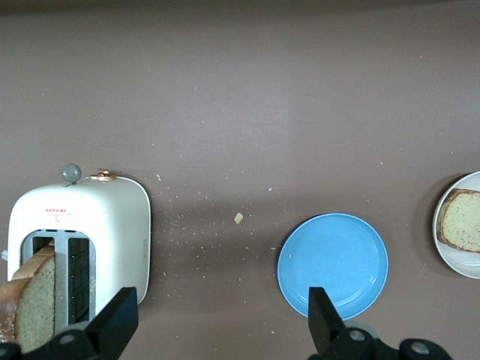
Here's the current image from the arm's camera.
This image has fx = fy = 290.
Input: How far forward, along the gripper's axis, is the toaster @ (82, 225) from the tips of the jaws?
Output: 18.0 centimeters
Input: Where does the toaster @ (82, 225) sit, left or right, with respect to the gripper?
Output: left
